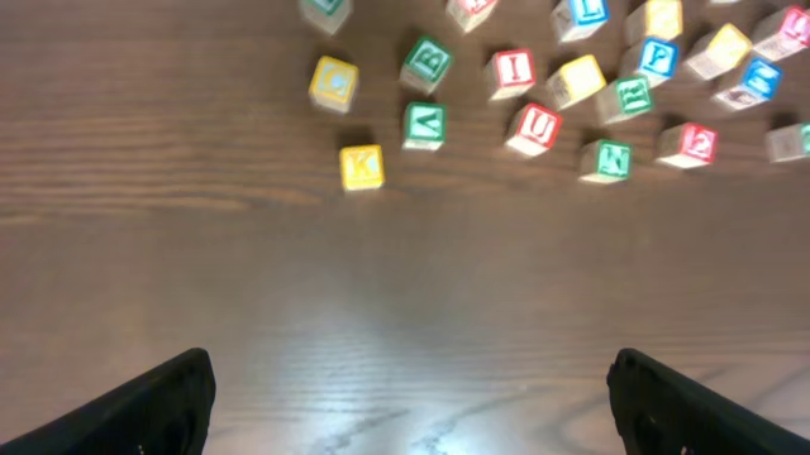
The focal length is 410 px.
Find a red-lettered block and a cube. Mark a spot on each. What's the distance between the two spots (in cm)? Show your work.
Red-lettered block: at (687, 140), depth ≈ 34.9 cm
Cube: at (535, 125), depth ≈ 33.5 cm
Difference in the image plane ≈ 13.5 cm
Depth difference = 34.9 − 33.5 = 1.4 cm
Distance = √(difference in the image plane² + depth difference²) = √(13.5² + 1.4²) = 13.6 cm
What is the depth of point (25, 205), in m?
0.32
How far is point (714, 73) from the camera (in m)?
0.37
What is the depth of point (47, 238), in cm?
32.2
